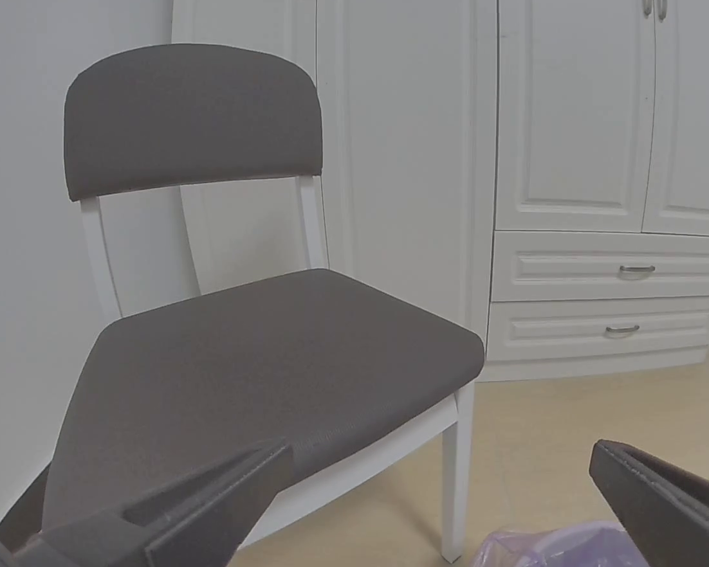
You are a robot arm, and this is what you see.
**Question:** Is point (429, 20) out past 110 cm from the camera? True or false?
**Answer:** false

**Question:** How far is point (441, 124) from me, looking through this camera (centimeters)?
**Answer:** approx. 66.6 cm

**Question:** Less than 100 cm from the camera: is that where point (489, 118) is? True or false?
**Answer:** true

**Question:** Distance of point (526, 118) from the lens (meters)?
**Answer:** approx. 0.617 m

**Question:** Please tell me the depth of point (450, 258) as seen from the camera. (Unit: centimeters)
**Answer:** approx. 76.9 cm

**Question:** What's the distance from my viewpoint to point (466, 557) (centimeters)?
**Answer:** approx. 44.5 cm

